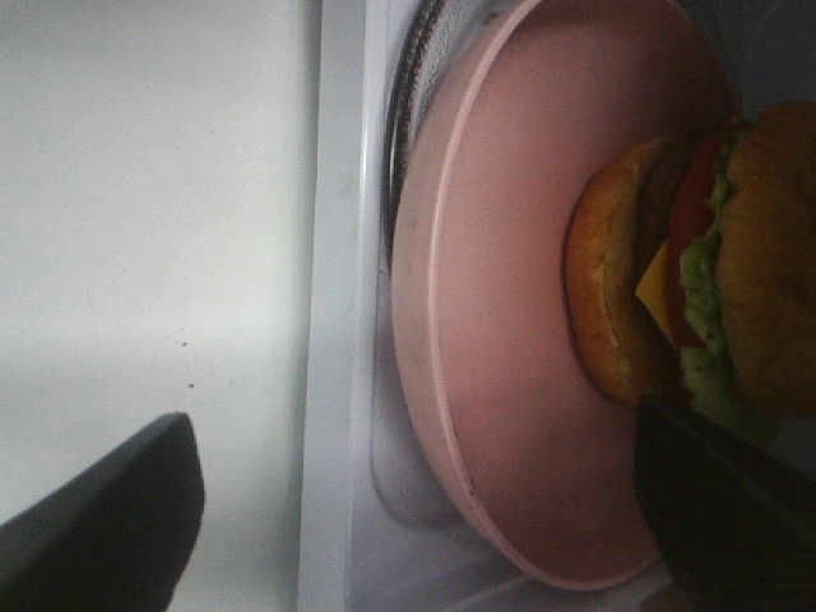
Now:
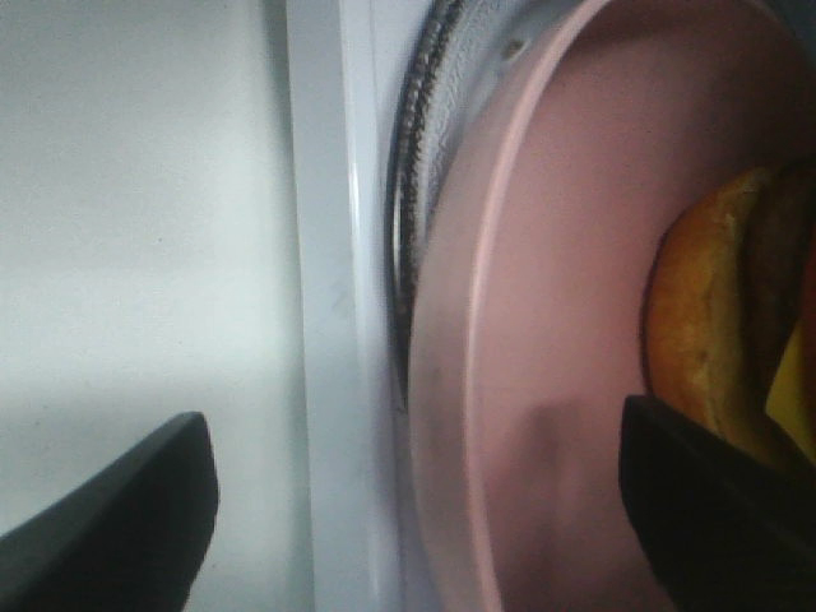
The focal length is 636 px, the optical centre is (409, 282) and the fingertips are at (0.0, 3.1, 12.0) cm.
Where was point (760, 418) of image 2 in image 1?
[633, 301]
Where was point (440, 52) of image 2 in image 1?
[437, 13]
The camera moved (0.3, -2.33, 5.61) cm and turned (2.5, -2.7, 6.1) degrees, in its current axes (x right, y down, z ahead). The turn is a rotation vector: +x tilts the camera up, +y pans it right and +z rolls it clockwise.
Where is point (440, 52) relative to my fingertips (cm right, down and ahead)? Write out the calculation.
Same point in image 1: (437, 13)
Lens distortion: small, but there's too little parallax to triangulate reliably
Depth ≈ 14.6 cm
Right of the camera = (x - centre x) * depth / focal length = (440 - 409) * 14.6 / 636 = 0.7 cm
Down from the camera = (y - centre y) * depth / focal length = (52 - 282) * 14.6 / 636 = -5.3 cm
From the fingertips = (right, down, depth) - fingertips = (0.7, -5.3, 14.6) - (0.0, 3.1, 12.0) = (0.7, -8.4, 2.6) cm
Between the fingers? no
